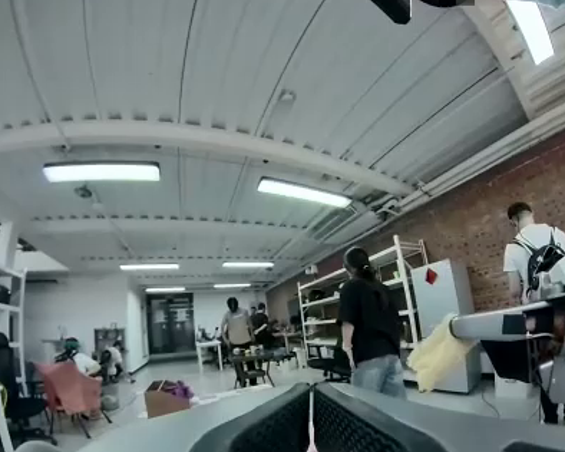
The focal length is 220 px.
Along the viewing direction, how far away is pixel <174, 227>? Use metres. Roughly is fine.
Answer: 3.55 metres
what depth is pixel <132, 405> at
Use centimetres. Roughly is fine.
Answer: 223 centimetres
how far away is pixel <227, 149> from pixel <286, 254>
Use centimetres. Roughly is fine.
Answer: 406 centimetres
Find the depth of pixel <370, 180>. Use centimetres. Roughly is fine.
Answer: 275 centimetres
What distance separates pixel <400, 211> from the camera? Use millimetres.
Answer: 3105 millimetres
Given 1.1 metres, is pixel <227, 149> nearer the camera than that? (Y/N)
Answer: N
